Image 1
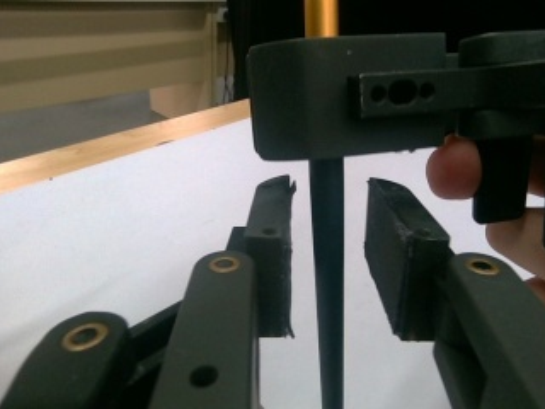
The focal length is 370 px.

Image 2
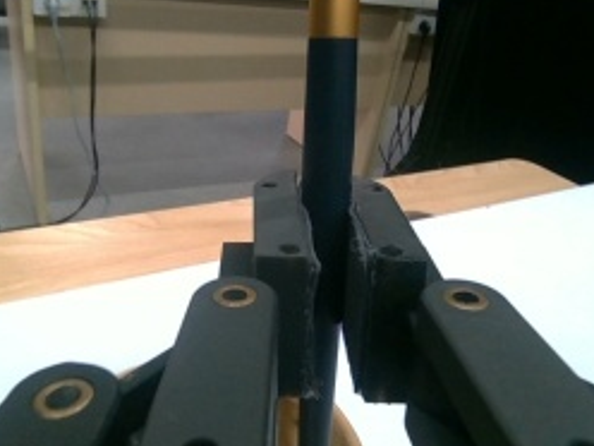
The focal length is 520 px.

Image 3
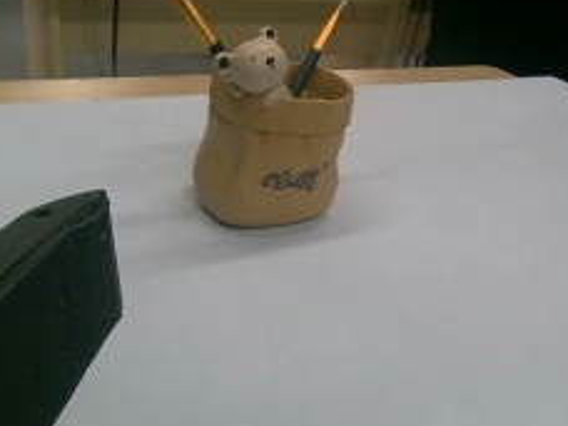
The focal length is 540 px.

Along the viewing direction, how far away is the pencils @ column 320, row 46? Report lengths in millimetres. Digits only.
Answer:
317
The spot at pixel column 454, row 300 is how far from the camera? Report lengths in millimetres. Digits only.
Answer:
274
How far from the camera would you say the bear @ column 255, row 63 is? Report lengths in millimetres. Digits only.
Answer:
250
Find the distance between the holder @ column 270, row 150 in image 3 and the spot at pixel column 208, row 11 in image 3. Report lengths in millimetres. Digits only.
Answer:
1510
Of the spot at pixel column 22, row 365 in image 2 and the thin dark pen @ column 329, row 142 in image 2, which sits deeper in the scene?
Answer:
spot at pixel column 22, row 365 in image 2
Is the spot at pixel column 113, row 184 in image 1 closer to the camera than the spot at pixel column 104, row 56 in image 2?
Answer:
Yes.
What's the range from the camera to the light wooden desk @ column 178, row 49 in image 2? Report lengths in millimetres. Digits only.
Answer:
1435
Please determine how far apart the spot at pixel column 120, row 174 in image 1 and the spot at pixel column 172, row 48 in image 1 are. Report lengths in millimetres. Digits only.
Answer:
1492
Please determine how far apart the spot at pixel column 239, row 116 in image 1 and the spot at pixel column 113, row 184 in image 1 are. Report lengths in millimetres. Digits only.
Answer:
265
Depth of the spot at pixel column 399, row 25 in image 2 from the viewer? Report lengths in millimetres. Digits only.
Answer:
1728
